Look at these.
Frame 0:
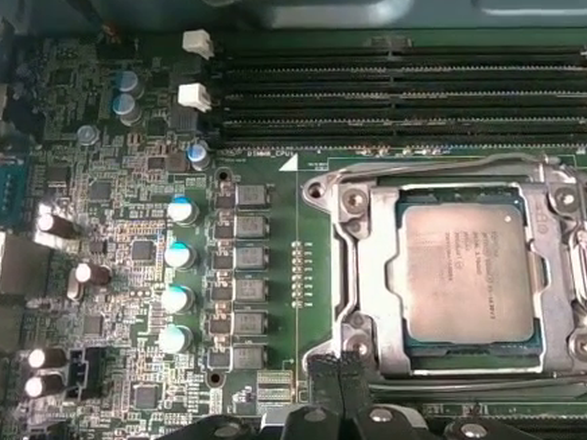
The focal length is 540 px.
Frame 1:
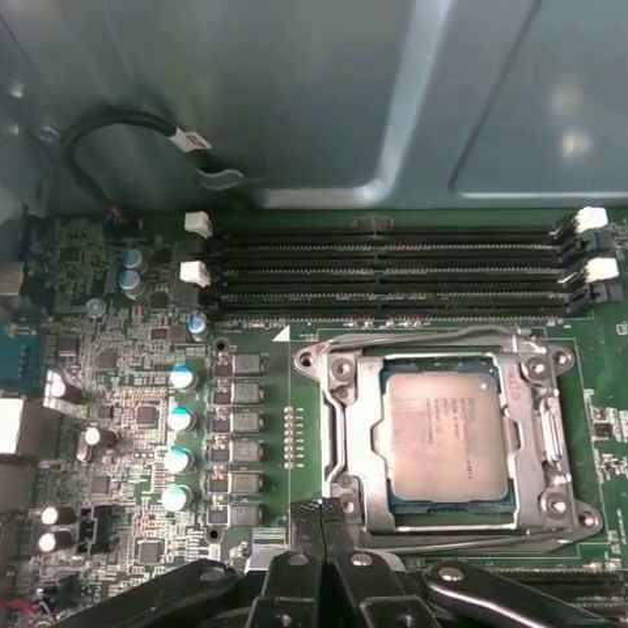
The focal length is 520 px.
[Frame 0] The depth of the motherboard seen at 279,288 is 17.4 centimeters.
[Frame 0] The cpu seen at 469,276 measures 4.5 centimeters across.
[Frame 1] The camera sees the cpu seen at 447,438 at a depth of 17.5 centimeters.
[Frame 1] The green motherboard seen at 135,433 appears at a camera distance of 18.6 centimeters.
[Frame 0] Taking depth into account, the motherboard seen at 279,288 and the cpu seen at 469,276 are 6.0 centimeters apart.
